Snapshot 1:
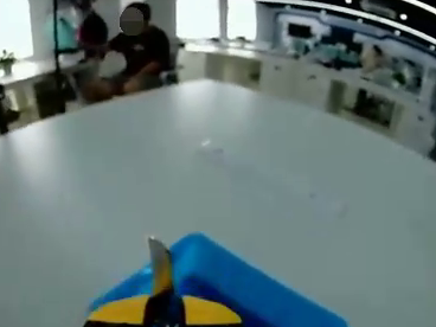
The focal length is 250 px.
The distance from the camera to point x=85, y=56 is 1891 millimeters.
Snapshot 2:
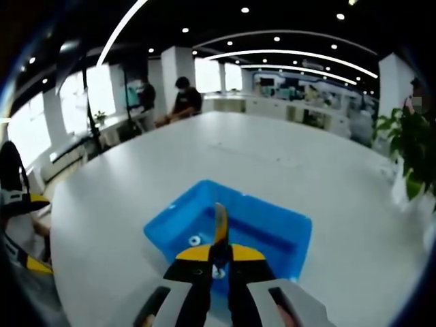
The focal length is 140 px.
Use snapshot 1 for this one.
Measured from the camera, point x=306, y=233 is 317 millimeters away.
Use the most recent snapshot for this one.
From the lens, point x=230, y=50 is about 3326 millimeters away.
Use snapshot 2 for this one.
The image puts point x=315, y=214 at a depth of 212 millimeters.
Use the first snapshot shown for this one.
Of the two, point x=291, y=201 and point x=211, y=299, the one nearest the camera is point x=211, y=299.
